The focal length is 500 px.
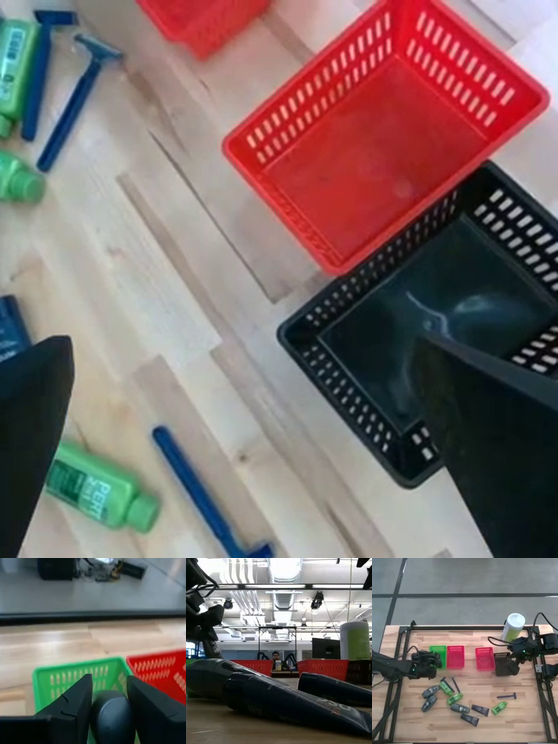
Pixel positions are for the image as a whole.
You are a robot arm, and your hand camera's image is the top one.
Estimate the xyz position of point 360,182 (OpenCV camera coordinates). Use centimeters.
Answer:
(5.4, -6.6, 35.7)

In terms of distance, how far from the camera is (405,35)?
13.37 inches

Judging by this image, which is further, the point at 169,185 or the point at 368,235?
the point at 169,185

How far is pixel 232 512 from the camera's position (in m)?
0.345

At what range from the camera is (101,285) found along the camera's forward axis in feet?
1.240

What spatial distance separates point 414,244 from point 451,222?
0.106 feet

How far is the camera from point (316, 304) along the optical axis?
0.303 meters

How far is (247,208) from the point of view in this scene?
14.52 inches

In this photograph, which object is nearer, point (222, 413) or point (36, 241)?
point (222, 413)

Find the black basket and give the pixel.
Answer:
(473, 335)

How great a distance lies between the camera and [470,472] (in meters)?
0.094

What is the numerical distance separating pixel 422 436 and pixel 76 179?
313 millimetres

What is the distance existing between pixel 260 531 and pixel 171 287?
179mm

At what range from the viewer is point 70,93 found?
40.1cm

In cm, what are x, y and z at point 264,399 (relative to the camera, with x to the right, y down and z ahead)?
(-1.1, 8.3, 35.1)

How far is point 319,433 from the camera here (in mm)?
344

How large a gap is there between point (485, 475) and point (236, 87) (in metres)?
0.347

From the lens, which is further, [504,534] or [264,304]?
[264,304]
